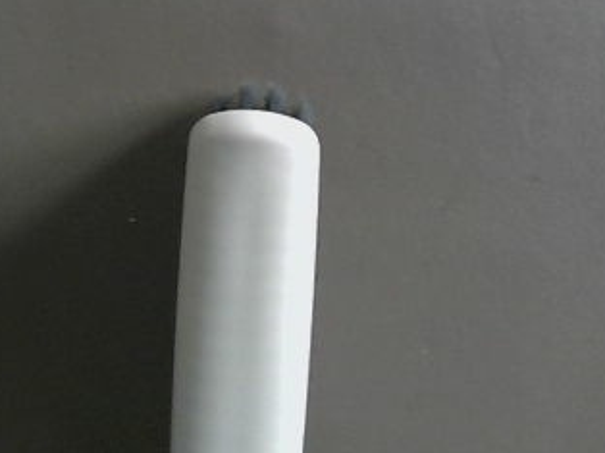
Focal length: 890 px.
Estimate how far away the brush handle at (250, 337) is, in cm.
27.4
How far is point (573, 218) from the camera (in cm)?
31.5
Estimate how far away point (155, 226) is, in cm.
31.9
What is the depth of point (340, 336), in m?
0.32
